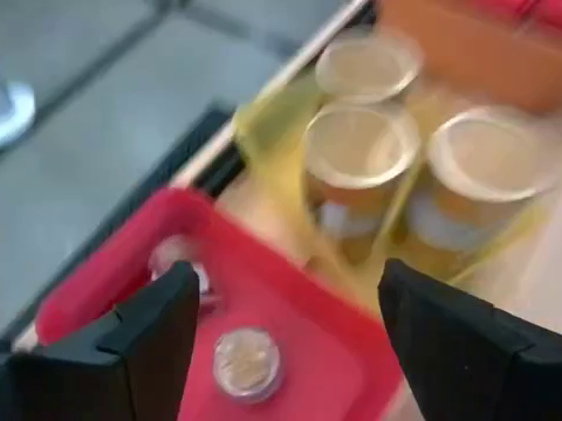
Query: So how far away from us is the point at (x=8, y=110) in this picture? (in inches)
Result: 60.1 in.
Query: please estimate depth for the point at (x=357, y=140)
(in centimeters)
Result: 21.2 cm.
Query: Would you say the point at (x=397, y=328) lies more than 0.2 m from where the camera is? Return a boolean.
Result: False
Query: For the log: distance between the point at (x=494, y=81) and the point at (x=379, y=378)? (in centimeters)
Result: 27.4 cm.
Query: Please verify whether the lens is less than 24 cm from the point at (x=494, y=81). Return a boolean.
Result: False
